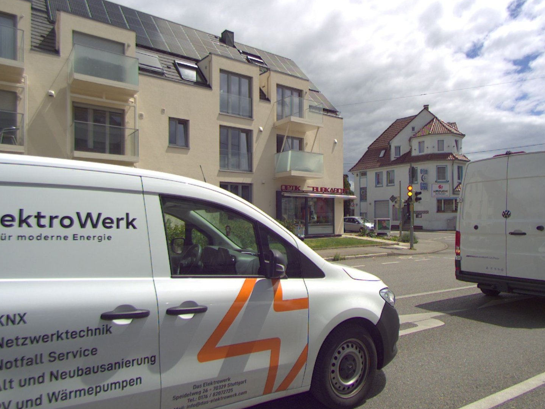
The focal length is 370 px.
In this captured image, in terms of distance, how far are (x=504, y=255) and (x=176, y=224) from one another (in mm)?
5871

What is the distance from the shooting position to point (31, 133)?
46.1 ft

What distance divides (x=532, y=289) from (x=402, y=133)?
41.8 m

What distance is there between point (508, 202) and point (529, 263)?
98 cm

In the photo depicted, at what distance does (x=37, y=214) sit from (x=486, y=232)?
21.7ft

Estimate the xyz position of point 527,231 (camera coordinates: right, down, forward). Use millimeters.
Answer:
(4000, 406, 5858)

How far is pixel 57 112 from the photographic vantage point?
14574mm

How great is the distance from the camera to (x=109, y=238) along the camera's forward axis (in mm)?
2092

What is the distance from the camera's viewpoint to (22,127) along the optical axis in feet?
43.2

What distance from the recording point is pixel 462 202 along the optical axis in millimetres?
6843

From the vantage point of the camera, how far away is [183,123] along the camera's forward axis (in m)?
18.0

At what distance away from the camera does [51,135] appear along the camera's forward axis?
47.3 ft

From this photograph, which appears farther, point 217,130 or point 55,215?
point 217,130

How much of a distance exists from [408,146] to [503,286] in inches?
1624

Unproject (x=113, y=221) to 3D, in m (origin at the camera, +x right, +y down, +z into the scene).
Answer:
(-0.91, 0.09, 2.12)

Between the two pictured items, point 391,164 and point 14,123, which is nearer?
point 14,123

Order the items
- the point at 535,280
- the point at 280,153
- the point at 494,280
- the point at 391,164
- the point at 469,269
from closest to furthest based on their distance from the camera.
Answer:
the point at 535,280, the point at 494,280, the point at 469,269, the point at 280,153, the point at 391,164

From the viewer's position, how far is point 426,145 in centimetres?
4156

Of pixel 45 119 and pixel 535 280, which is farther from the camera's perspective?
pixel 45 119

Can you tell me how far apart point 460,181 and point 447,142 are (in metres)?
38.0

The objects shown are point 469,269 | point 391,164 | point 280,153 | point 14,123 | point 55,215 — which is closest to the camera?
point 55,215

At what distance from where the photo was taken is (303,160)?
66.4 feet

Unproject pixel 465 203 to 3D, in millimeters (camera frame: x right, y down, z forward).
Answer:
(3512, -17, 6778)
